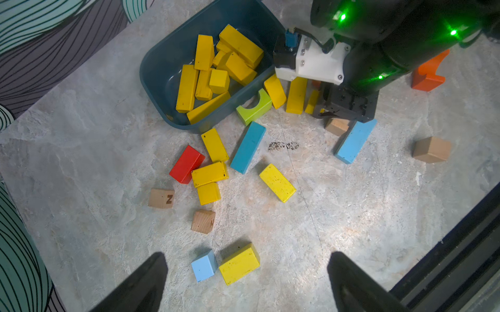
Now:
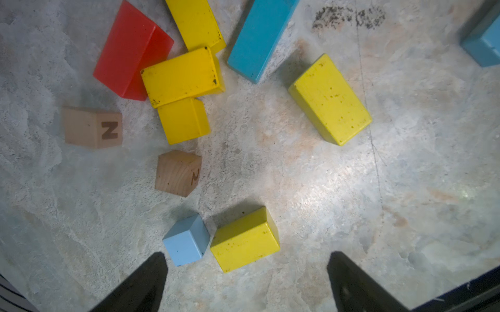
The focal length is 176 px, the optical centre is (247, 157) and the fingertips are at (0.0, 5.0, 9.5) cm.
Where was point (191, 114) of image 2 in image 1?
[212, 189]
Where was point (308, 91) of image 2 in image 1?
[265, 178]
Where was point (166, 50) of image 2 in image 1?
[201, 161]
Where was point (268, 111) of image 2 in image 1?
[250, 187]
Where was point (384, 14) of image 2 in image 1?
[298, 144]
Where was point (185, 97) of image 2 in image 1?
[210, 182]
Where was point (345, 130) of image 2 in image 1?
[284, 195]
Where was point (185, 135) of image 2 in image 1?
[209, 200]
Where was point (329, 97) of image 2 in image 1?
[275, 180]
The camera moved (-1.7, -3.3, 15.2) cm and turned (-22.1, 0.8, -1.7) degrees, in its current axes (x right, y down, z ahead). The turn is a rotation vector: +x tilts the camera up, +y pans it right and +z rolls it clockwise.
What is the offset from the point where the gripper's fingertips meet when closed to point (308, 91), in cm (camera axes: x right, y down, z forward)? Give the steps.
Match in image 1: (265, 178)
Lens distortion: small
Without the rotation = (265, 178) rotated by (22.1, -0.8, 1.7) degrees = (263, 109)
Shift in x = 263 - 308 = -45 px
Pixels from centre = 263 - 247 = 16 px
Depth = (focal length * move right - pixels from centre * move ahead) / shift = (176 * (-1.7) - 16 * 15.2) / (-45) = (-299.2 - 243.2) / (-45) = -542.4 / (-45) = 12.1 cm
Right of the camera ~ 4.2 cm
Down from the camera ~ -4.2 cm
From the fingertips = (right, down, depth) - fingertips = (4.2, -4.2, 12.1) - (0.0, 5.0, 9.5) = (4.2, -9.2, 2.6) cm
Would closing now pinch that exact spot? no
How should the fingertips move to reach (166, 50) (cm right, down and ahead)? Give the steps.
Match in image 1: (201, 161)
Lens distortion: small, but non-square pixels can throw off triangulation
Depth by eye ~ 14.8 cm
Right of the camera ~ -6.9 cm
Down from the camera ~ -8.5 cm
From the fingertips = (right, down, depth) - fingertips = (-6.9, -8.5, 14.8) - (0.0, 5.0, 9.5) = (-6.9, -13.5, 5.3) cm
Would closing now pinch that exact spot? no
